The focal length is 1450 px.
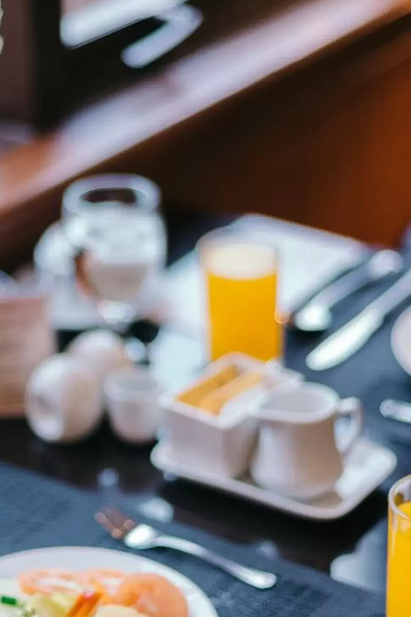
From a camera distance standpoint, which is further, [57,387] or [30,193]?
[30,193]

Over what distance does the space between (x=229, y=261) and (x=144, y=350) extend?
14 centimetres

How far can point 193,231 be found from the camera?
1.91 meters

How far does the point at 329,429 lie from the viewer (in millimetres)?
1309

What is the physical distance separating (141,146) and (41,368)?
0.65 meters

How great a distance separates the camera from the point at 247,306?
1.54 meters

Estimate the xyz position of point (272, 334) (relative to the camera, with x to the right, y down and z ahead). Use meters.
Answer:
(0.07, 0.03, 1.56)

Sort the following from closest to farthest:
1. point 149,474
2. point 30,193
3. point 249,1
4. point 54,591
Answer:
1. point 54,591
2. point 149,474
3. point 30,193
4. point 249,1

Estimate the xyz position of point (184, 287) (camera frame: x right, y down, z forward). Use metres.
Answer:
(-0.03, -0.03, 1.76)

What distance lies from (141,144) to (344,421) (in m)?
0.75

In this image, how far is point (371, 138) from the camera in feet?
9.21

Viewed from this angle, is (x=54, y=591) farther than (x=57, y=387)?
No

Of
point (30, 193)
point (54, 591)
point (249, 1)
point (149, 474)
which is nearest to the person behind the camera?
point (54, 591)

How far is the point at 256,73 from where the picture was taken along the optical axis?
7.54 feet

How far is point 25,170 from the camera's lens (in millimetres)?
1883

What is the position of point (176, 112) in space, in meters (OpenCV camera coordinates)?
(-0.04, -0.29, 2.12)

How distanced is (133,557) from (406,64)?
6.02 ft

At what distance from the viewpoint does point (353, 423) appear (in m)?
1.36

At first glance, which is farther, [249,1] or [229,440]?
[249,1]

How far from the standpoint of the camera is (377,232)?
9.54 feet

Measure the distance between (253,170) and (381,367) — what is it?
88cm

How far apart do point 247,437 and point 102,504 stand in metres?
0.15

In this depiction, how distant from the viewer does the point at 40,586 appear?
1154mm
